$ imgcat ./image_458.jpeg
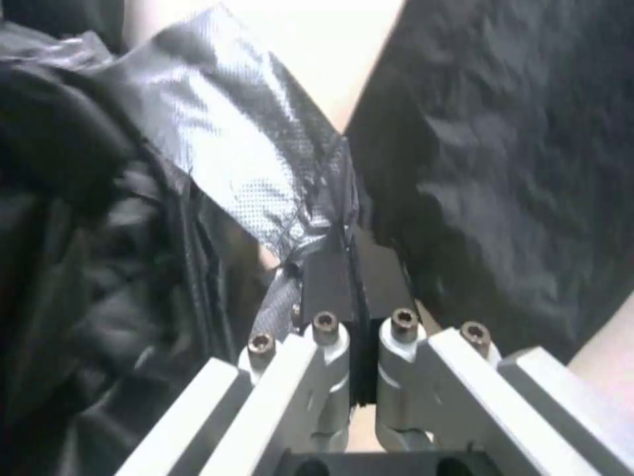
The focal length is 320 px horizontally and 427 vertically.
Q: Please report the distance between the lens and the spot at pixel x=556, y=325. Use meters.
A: Roughly 0.304 meters
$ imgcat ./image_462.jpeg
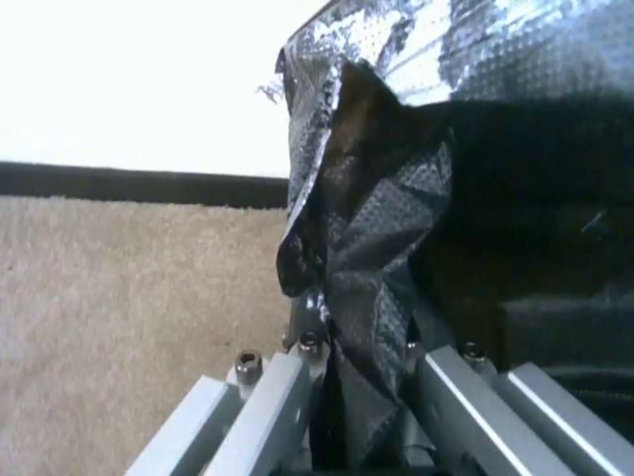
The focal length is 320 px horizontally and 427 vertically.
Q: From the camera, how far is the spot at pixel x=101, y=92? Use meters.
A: Roughly 0.441 meters
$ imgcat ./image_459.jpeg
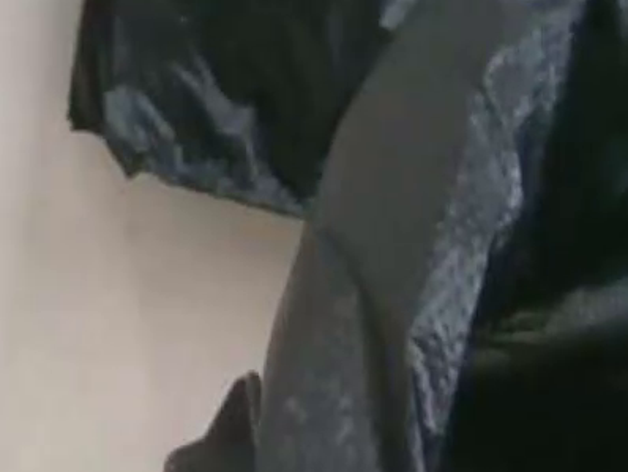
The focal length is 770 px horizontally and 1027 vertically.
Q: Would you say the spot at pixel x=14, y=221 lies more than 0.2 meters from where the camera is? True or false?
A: True
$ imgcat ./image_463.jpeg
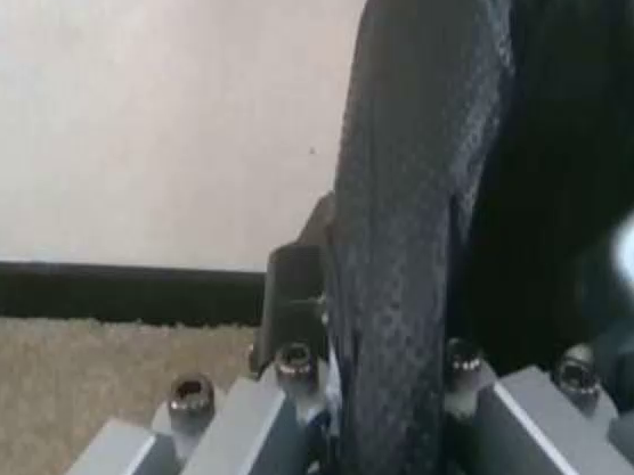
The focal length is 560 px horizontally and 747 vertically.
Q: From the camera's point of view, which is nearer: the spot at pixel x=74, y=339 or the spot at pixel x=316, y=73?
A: The spot at pixel x=316, y=73
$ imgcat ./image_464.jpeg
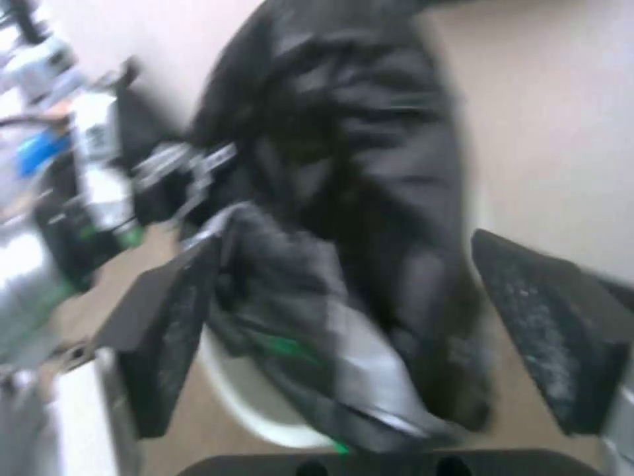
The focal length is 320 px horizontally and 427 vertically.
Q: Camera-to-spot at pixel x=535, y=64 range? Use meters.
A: Roughly 0.421 meters
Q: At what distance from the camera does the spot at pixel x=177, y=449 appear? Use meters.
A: Roughly 0.648 meters
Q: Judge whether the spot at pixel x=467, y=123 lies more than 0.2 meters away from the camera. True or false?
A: True
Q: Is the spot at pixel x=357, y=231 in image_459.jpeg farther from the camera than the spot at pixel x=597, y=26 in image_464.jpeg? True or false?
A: False
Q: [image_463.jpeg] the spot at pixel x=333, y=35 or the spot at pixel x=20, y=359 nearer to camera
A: The spot at pixel x=333, y=35
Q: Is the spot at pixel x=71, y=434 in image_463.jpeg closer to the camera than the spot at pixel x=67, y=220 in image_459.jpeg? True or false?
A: False
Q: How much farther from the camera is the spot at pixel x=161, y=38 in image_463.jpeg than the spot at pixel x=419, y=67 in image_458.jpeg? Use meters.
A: 0.090 meters
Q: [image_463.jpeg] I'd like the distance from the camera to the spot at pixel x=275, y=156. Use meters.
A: Roughly 0.496 meters
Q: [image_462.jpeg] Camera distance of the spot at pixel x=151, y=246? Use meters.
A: Roughly 0.535 meters
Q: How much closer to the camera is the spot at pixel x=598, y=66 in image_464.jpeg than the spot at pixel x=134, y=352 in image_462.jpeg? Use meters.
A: 0.071 meters
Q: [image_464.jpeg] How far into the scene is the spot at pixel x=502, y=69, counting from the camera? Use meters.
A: Roughly 0.450 meters
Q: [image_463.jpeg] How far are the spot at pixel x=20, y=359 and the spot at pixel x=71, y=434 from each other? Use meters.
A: Roughly 0.088 meters
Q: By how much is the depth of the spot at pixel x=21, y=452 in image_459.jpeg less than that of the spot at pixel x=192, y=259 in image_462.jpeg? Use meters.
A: 0.072 meters
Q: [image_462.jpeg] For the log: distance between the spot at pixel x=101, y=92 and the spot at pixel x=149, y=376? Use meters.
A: Roughly 0.302 meters
